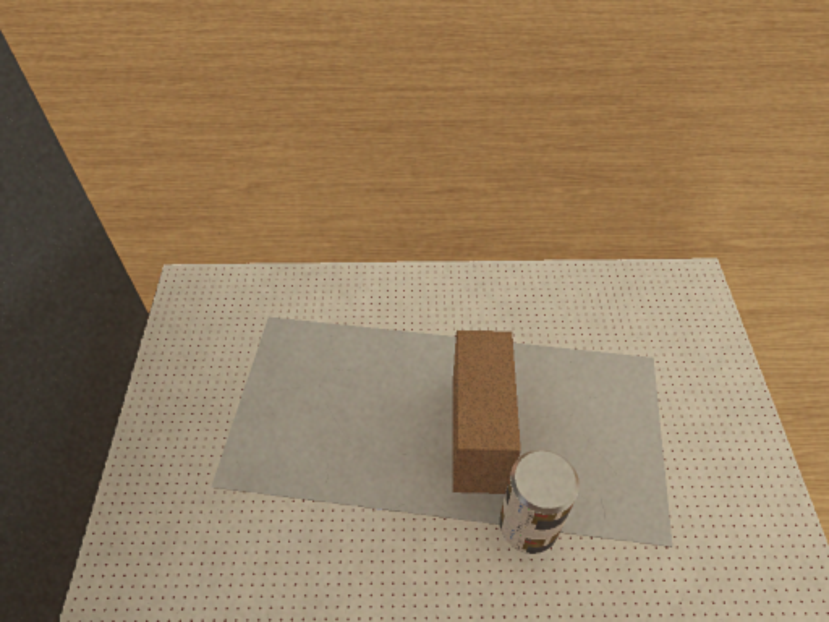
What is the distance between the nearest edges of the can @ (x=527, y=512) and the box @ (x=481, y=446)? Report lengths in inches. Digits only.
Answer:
0.3
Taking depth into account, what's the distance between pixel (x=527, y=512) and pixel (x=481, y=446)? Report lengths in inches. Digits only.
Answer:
3.1
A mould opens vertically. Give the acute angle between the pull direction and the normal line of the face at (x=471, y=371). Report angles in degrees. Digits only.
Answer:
0
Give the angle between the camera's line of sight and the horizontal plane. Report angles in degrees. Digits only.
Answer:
52
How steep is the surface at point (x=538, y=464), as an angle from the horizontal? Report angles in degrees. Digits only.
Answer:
0
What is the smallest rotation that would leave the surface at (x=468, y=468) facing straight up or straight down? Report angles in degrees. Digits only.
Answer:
90
